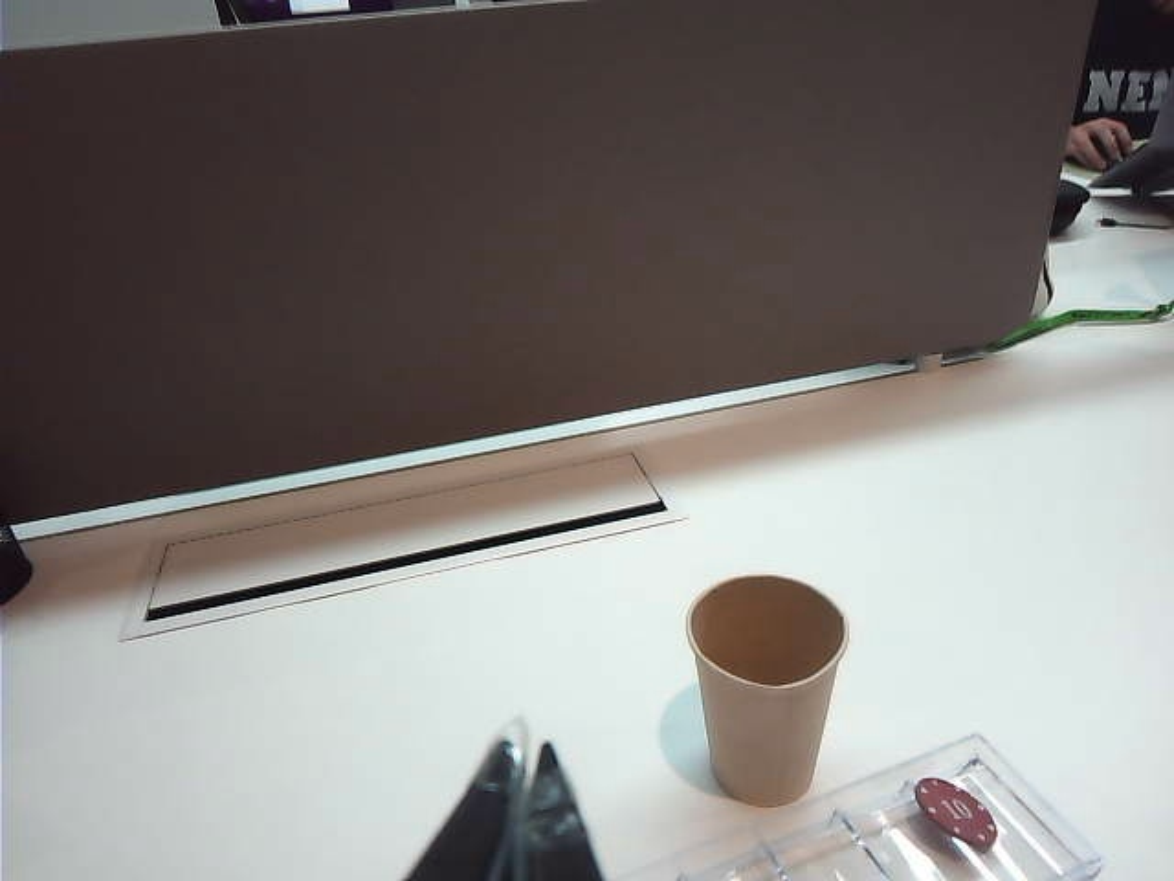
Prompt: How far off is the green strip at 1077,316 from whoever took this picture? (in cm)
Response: approximately 89.2 centimetres

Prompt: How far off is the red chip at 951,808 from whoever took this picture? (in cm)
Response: approximately 38.6 centimetres

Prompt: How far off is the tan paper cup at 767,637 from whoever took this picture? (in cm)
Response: approximately 42.4 centimetres

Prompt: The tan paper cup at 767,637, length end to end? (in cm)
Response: approximately 10.6 centimetres

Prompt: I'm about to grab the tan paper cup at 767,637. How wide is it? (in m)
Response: approximately 0.060 metres

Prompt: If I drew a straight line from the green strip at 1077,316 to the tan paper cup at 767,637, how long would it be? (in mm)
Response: approximately 672 millimetres

